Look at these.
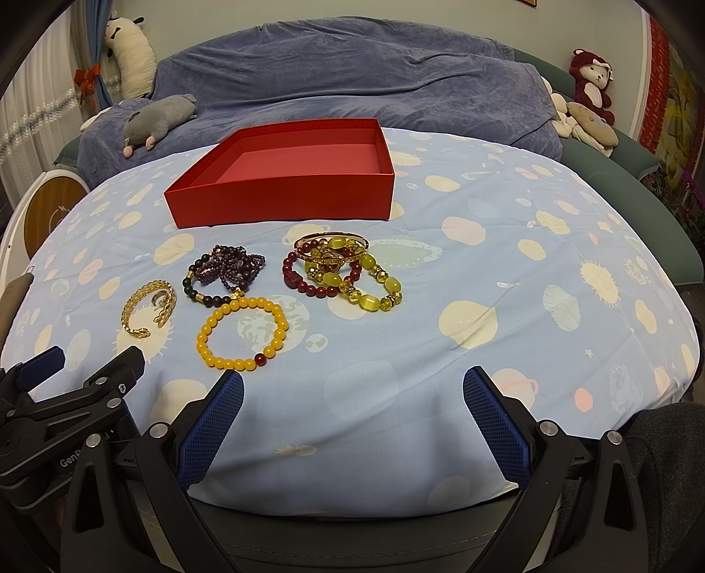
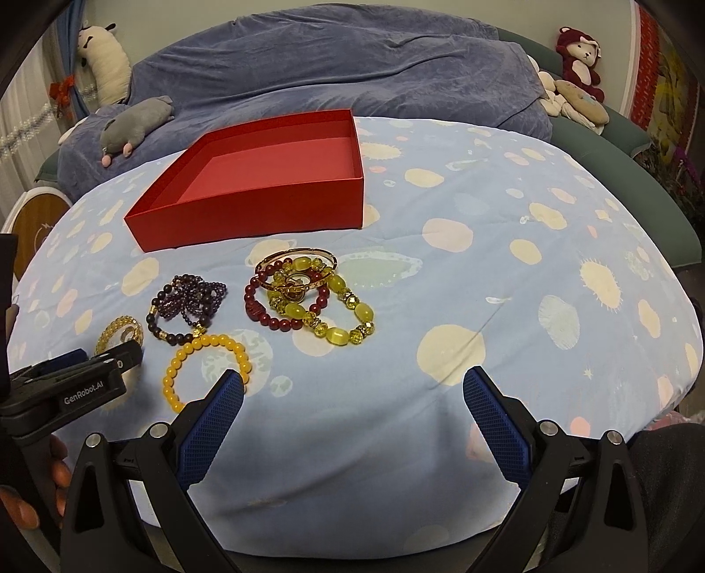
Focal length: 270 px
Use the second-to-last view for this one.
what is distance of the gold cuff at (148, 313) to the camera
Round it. 19 centimetres
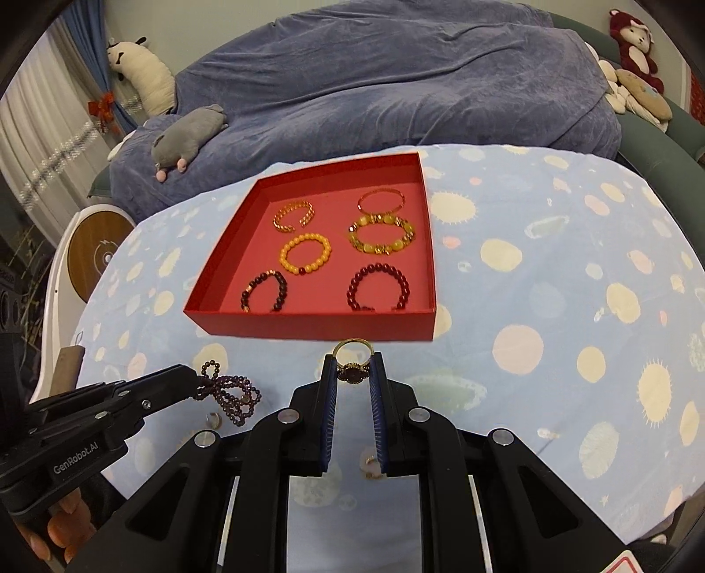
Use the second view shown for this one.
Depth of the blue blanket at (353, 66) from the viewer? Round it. 92 centimetres
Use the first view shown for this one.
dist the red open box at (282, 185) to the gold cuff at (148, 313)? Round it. 17 centimetres
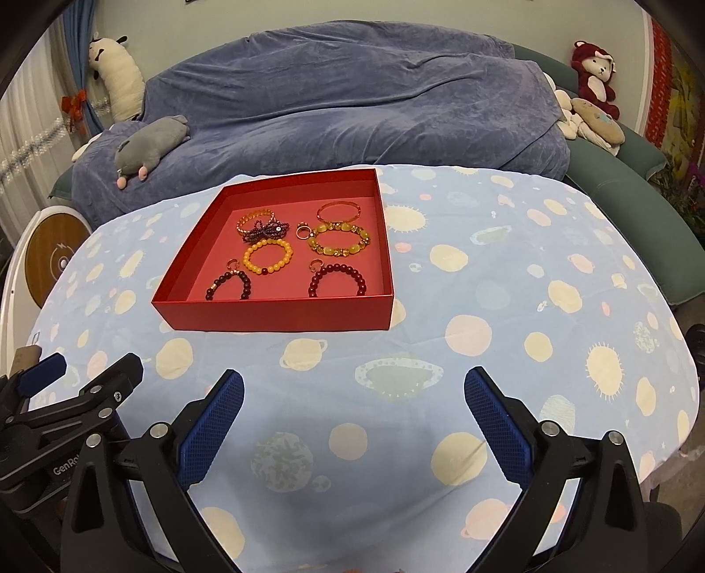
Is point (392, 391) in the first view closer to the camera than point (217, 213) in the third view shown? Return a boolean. true
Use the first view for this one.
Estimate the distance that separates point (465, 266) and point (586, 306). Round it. 13 centimetres
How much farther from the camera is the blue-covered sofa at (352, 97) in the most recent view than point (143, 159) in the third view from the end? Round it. 26 centimetres
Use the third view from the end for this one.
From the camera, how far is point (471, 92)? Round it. 81 centimetres
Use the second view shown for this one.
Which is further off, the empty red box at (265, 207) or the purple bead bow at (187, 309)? the empty red box
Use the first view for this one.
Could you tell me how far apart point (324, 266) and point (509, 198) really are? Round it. 27 centimetres
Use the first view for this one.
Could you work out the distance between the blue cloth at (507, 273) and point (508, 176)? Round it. 26 centimetres
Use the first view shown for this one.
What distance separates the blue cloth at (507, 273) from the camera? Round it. 21 centimetres
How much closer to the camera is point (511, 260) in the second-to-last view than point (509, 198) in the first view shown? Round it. 6 centimetres
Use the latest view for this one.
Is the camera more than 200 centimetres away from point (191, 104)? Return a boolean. false
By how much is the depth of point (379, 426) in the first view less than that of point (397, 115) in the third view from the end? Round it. 65 centimetres
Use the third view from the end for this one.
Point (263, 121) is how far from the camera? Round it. 34 centimetres
